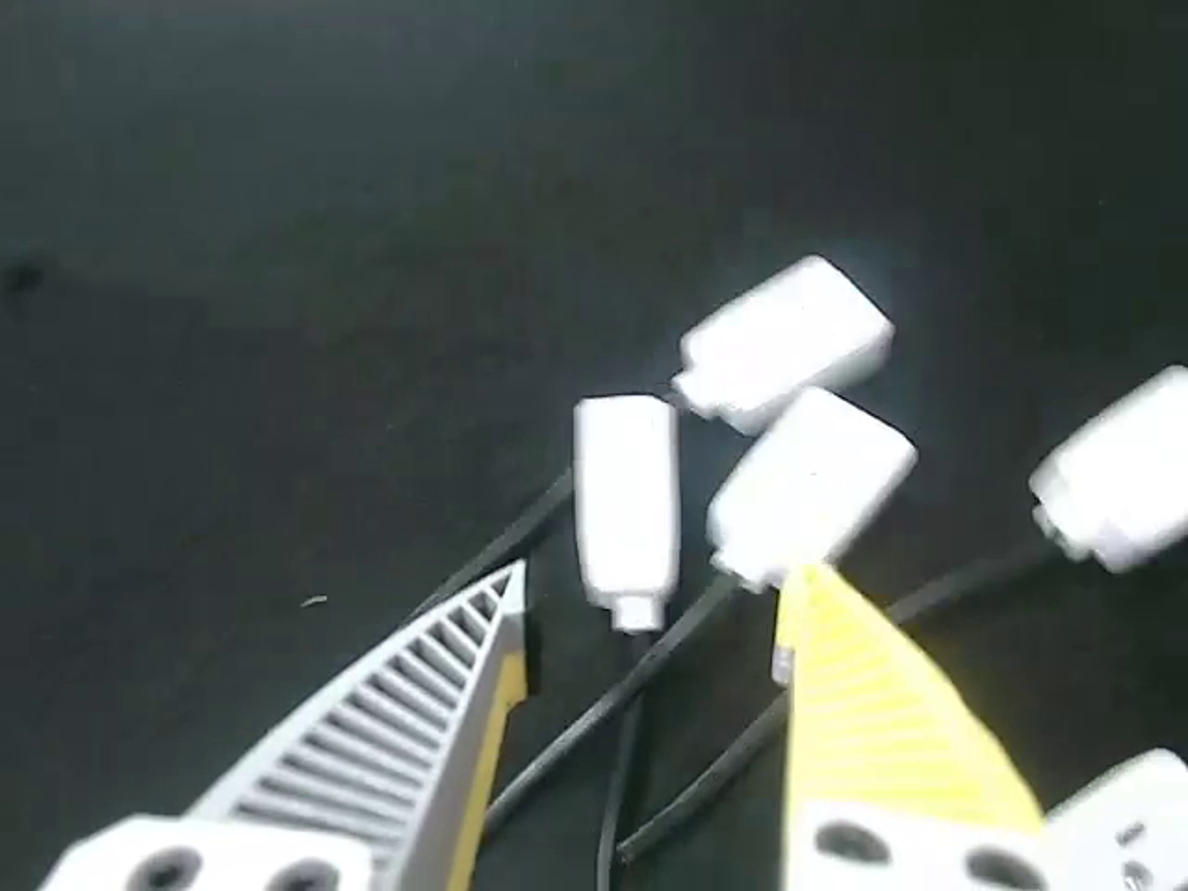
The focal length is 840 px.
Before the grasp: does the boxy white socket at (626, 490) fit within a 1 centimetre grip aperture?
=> no
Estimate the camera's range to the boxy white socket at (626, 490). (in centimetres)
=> Depth: 20.5 centimetres.
